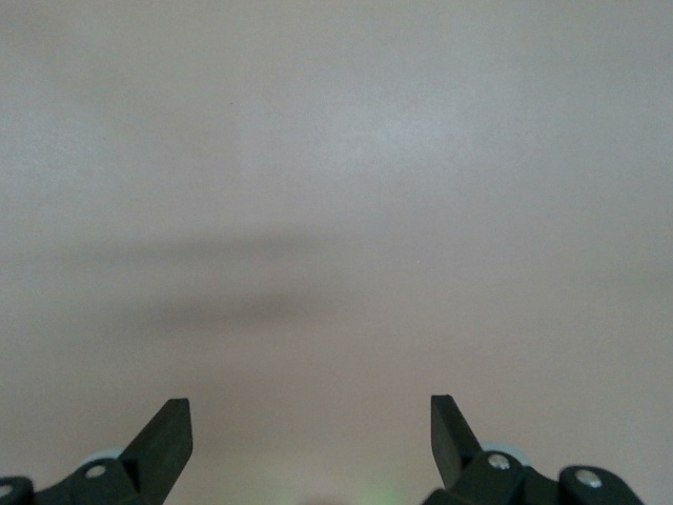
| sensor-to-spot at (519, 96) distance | 0.566 metres |
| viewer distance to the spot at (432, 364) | 0.638 metres |
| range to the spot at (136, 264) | 0.597 metres |
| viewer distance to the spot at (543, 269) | 0.613 metres |
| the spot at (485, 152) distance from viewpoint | 0.579 metres |
